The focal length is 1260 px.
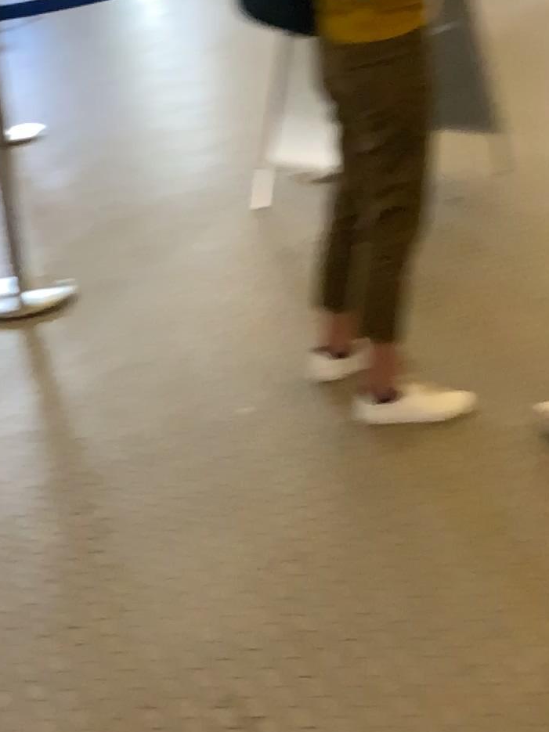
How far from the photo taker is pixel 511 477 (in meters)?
2.79

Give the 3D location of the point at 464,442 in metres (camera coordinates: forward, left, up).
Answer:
(2.94, -0.43, -0.17)

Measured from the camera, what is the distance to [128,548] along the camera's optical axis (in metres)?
2.65

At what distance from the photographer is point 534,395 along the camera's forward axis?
3.14m

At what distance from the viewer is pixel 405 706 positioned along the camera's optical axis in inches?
85.4

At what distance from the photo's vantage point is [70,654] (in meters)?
2.35

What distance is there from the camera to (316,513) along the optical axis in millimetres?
2727

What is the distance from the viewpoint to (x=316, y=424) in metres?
3.08

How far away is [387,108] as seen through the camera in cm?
282

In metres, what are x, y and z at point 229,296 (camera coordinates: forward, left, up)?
(3.90, 0.14, 0.22)

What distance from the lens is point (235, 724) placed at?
7.06 feet

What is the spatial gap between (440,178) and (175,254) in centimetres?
112

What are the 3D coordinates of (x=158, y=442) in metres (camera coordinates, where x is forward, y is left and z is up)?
(3.06, 0.28, -0.18)

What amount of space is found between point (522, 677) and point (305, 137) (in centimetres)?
306
